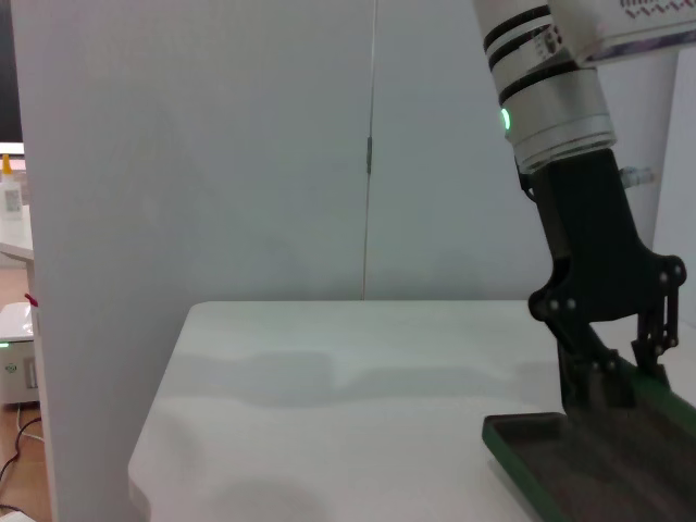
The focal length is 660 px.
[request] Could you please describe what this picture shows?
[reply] A robot arm with a black gripper is holding the edge of a dark green tray-like object at a white table, with pale panels behind it.
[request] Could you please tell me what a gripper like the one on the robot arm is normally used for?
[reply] It is normally used for grasping and holding objects so they can be moved.
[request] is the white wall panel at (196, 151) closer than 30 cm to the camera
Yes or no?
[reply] No
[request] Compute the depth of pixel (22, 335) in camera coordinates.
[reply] The estimated depth of pixel (22, 335) from the camera is 207.6 cm.
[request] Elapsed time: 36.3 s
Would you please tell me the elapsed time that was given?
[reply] 36.3 s
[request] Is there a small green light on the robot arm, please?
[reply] Yes, there is.
